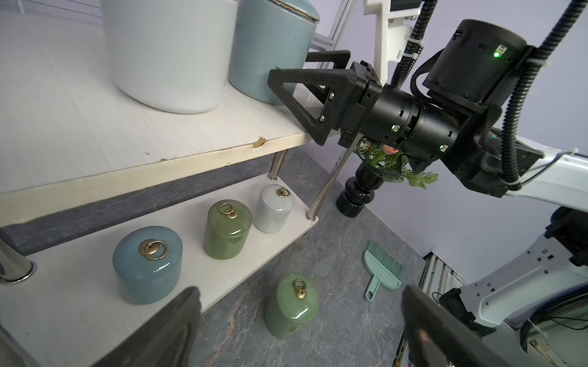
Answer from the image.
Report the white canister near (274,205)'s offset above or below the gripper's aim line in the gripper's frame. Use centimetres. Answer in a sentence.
The up/down move of the end effector in its own frame that lines it up with the white canister near (274,205) is 13.8 cm down.
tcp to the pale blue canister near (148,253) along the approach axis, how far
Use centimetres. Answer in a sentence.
The remaining forward travel before the fingers are even with the pale blue canister near (148,253) is 13.0 cm.
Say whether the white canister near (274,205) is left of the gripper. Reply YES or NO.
YES.
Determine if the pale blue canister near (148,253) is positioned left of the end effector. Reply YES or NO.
YES.
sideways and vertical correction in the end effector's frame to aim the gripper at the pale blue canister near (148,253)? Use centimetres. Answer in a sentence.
To line the gripper up with the pale blue canister near (148,253) in its own frame, it should move 18.6 cm left and 10.4 cm down.
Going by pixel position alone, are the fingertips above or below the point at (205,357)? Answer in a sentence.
In the picture, the fingertips are above the point at (205,357).
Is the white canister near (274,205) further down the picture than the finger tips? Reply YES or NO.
NO.
